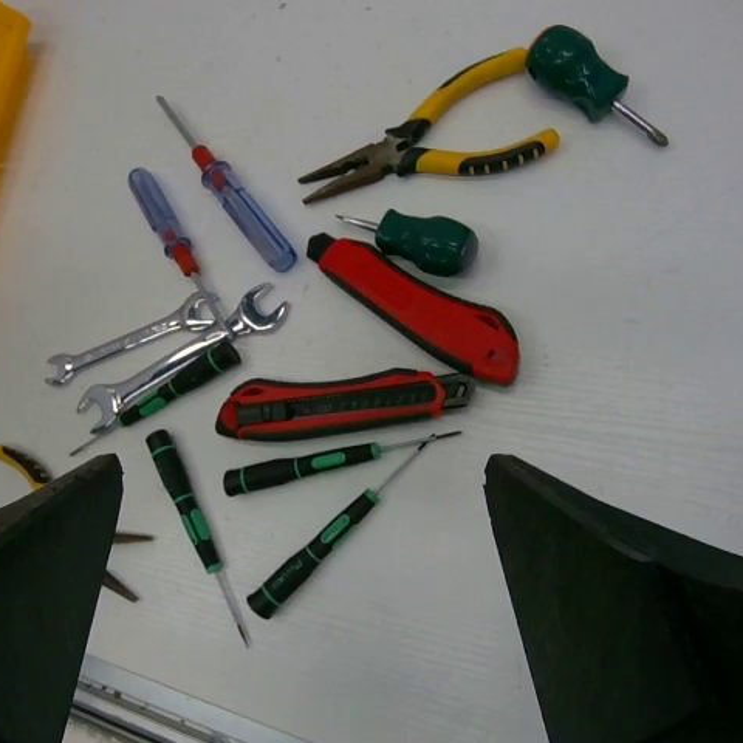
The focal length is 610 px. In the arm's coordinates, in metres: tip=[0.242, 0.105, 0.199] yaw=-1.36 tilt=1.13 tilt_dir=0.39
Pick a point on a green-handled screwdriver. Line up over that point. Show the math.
Green-handled screwdriver: at (440, 246)
Where the gripper would land: (436, 504)
Gap right in the image ≈ 0.016 m
Gap up in the image ≈ 0.142 m
Image right, in the arm's axes = (cos(yaw), sin(yaw)) = (cos(-1.36), sin(-1.36)) = (0.209, -0.978)
Image up, in the arm's axes = (-sin(yaw), cos(yaw)) = (0.978, 0.209)
Move = gap right × image right + gap up × image up = 0.016 × (0.209, -0.978) + 0.142 × (0.978, 0.209) = (0.142, 0.014) m
Target = tip + move = (0.242, 0.105) + (0.142, 0.014) = (0.384, 0.119) m
Distance to move = √(0.142² + 0.014²) = 0.143 m
Lined up to begin with (within 0.02 m)? 0.143 ≥ 0.02, so no
